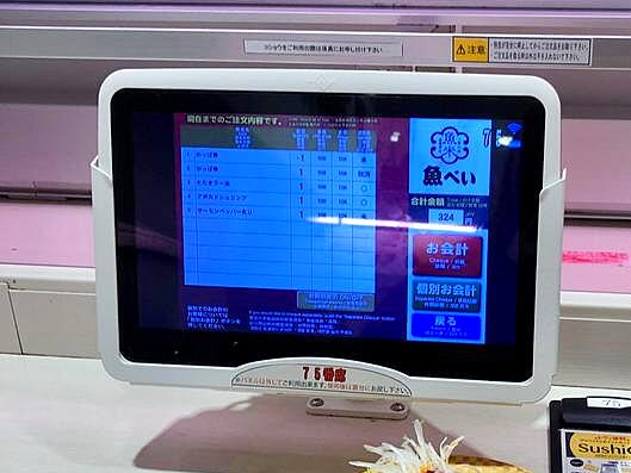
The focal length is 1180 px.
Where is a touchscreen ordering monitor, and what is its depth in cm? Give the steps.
Pixel: (329, 230)
Edges: (97, 219), (558, 244)
Apparent span = √((558 − 97)² + (244 − 219)²) = 462 px
True span ≈ 24.0 cm
Distance from the camera = focal length × true span / apparent span = 1180 × 24.0 / 462 = 61.3 cm
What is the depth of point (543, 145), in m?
0.583
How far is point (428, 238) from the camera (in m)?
0.605
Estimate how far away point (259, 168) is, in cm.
60.8
